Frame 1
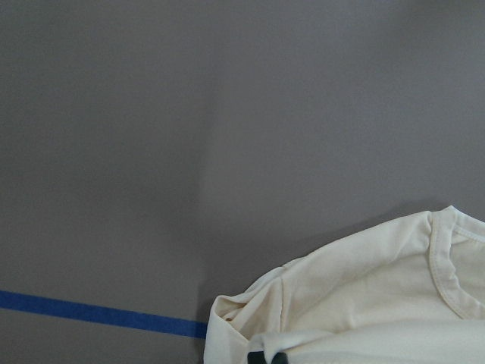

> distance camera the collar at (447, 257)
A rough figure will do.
around 256 millimeters
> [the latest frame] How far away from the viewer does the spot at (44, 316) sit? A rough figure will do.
around 208 millimeters
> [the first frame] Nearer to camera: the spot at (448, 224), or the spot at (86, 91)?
the spot at (86, 91)
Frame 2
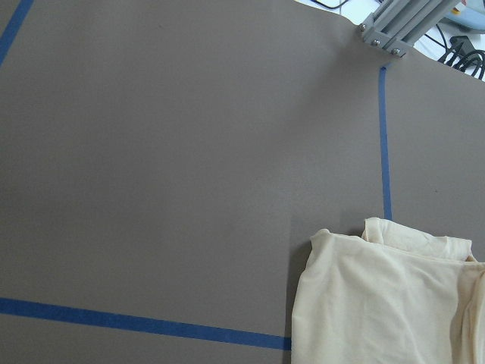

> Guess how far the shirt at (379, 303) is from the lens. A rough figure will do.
around 336 millimeters
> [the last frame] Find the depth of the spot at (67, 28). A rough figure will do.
around 327 millimeters
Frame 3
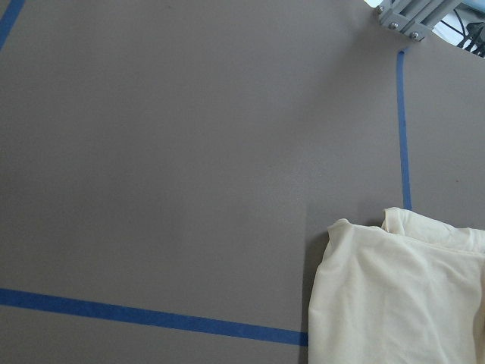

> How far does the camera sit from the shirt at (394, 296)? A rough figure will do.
around 295 millimeters
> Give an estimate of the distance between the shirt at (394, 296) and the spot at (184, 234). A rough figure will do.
around 182 millimeters
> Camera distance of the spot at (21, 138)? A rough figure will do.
around 259 millimeters
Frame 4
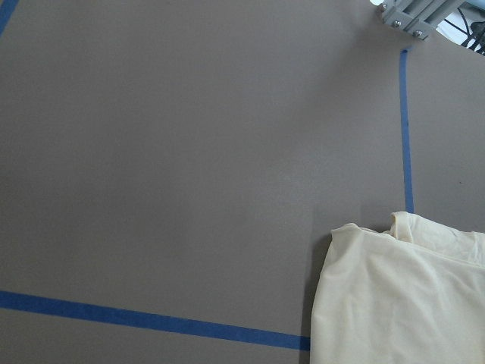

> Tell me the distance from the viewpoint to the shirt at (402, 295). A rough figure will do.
around 290 millimeters
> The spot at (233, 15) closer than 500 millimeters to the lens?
yep
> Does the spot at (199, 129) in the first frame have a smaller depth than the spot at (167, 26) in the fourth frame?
yep
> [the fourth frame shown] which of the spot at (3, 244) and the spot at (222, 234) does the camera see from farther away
the spot at (222, 234)
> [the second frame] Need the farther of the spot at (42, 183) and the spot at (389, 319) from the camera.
the spot at (389, 319)
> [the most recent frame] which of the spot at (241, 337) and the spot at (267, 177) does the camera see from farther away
the spot at (267, 177)
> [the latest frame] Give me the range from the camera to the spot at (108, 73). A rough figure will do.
around 291 millimeters
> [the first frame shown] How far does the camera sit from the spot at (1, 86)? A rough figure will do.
around 215 millimeters
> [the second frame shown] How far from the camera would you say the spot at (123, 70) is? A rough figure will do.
around 332 millimeters
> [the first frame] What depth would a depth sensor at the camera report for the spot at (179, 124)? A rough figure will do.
around 233 millimeters
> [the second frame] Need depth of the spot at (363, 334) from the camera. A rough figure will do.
around 318 millimeters
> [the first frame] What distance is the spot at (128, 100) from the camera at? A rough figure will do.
around 228 millimeters
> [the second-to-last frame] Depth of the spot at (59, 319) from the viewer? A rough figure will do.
around 230 millimeters
